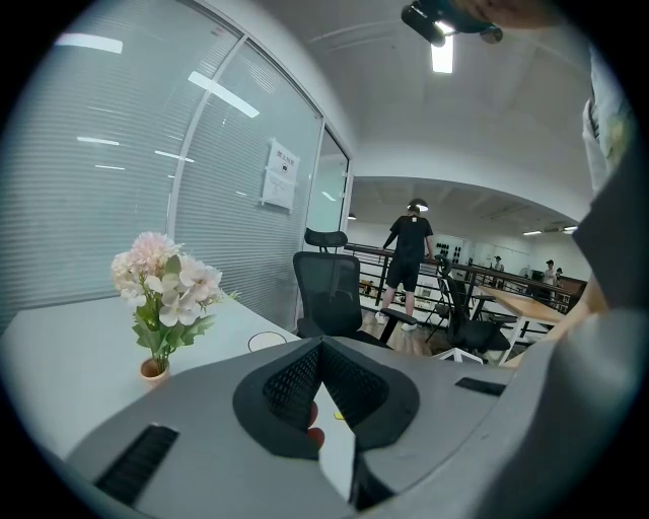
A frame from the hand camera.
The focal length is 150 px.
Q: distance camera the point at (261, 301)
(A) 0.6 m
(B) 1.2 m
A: B
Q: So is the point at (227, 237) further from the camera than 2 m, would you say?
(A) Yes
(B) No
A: B
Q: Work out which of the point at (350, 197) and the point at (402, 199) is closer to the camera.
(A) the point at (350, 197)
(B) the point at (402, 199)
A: A
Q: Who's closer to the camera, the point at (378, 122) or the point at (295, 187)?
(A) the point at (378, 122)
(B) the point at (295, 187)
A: B
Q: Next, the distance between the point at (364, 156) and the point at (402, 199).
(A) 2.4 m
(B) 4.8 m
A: A
